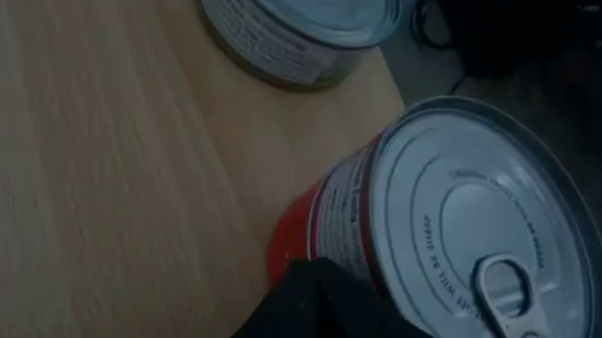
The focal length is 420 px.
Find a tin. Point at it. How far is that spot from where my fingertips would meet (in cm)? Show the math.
Where the fingertips would meet: at (309, 275), depth ≈ 10.9 cm
Tin: at (295, 20), depth ≈ 15.7 cm
Ahead = object depth − fingertip depth = 15.7 − 10.9 = 4.8 cm
Right of the fingertips ≈ 0.0 cm
Down from the fingertips ≈ -8.8 cm
Total distance = √(ahead² + right² + down²) = √(4.8² + 0.0² + (-8.8)²) = 10.0 cm
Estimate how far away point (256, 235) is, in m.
0.157
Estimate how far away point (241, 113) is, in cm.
17.2
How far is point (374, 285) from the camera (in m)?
0.096
